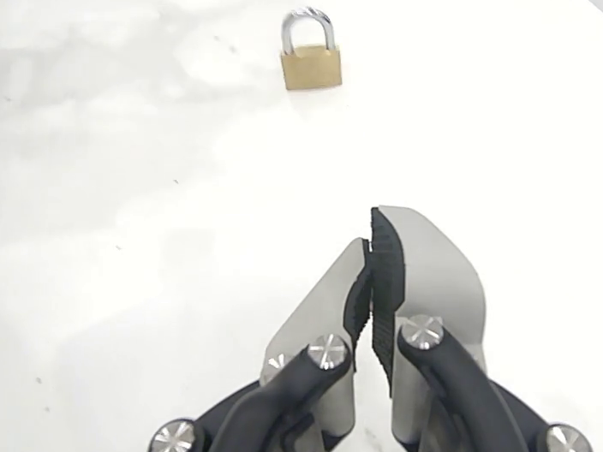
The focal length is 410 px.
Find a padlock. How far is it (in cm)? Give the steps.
Pixel: (309, 65)
Edge pixels: (282, 49), (337, 46)
Size in the image = sqrt((337 - 282)^2 + (49 - 46)^2) = 55 px
Actual size: about 4.1 cm
Depth = focal length * actual size / size in the image = 410 * 4.1 / 55 = 30.6 cm
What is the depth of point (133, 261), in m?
0.249
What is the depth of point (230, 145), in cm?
29.7
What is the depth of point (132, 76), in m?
0.338
